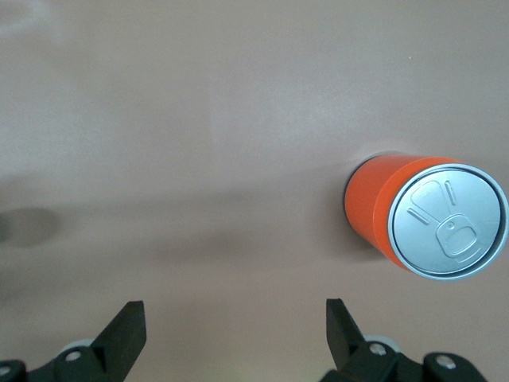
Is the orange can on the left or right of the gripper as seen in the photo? Going by the photo, right.
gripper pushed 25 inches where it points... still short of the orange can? no
